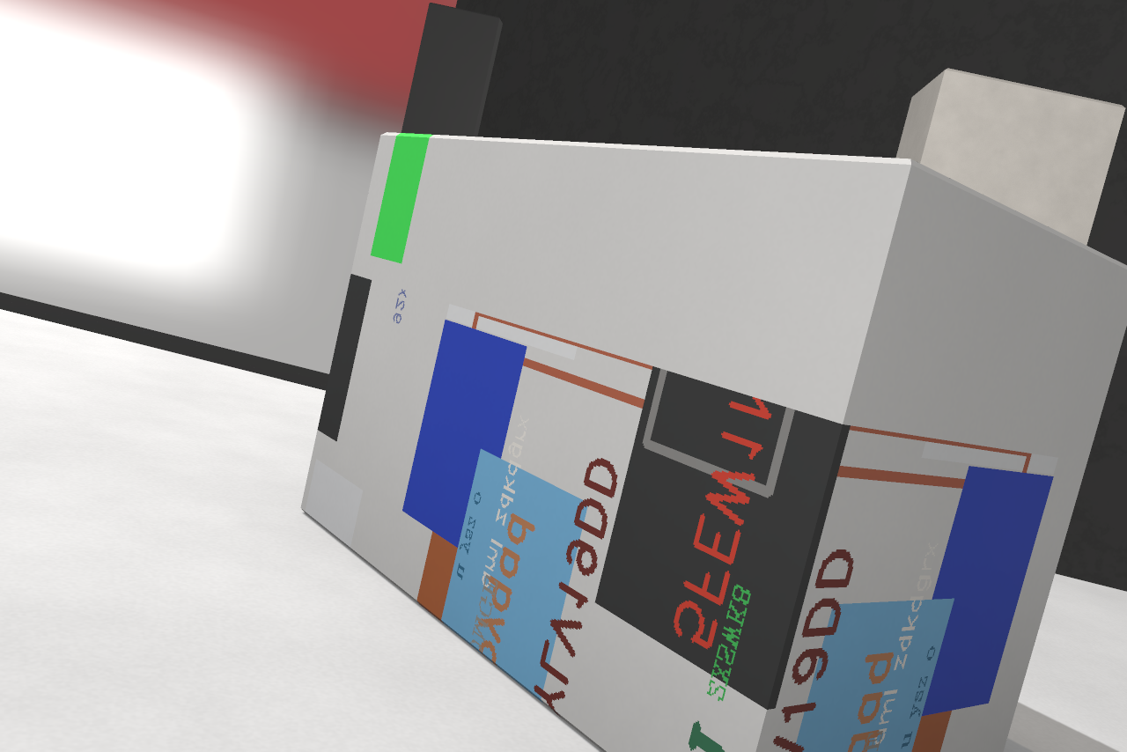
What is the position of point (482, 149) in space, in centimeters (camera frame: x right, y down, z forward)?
(-1.4, -3.8, 16.5)

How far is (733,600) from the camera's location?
0.371 feet

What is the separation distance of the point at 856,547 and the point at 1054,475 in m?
0.046

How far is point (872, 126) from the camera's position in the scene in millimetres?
3048

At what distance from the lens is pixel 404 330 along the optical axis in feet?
0.583

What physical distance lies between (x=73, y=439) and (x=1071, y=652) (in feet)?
0.780

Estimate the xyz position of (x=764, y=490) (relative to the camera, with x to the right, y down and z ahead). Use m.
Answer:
(0.023, 0.013, 0.112)

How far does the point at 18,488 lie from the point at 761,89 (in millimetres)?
3502

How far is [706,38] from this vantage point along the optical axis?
3673 mm

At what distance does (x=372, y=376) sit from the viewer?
7.27 inches

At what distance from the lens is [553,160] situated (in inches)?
5.89

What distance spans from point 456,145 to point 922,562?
0.103 m

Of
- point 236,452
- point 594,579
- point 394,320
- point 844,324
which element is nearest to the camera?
point 844,324

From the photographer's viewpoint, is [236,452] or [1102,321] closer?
[1102,321]

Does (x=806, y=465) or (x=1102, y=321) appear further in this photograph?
(x=1102, y=321)

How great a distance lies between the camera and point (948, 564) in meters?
0.126

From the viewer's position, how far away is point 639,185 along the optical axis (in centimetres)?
13.4

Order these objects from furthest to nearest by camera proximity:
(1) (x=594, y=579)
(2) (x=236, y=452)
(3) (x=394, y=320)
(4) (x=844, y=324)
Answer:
1. (2) (x=236, y=452)
2. (3) (x=394, y=320)
3. (1) (x=594, y=579)
4. (4) (x=844, y=324)

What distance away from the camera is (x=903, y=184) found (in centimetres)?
10.3

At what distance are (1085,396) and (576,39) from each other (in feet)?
14.546

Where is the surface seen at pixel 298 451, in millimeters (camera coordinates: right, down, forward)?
(-69, 20, 254)

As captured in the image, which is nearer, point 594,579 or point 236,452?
point 594,579
